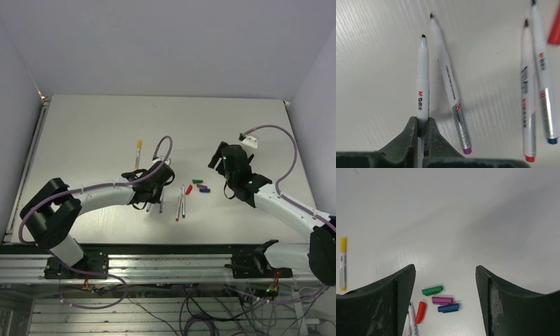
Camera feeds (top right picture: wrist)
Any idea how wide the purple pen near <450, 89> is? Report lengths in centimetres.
1.0 centimetres.
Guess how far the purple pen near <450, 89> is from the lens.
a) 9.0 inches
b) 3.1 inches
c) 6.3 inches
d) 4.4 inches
c)
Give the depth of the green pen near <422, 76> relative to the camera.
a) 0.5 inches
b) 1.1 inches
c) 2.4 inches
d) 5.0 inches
d)
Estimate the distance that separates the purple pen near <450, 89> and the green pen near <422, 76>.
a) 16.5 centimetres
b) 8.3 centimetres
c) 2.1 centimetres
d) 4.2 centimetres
d)
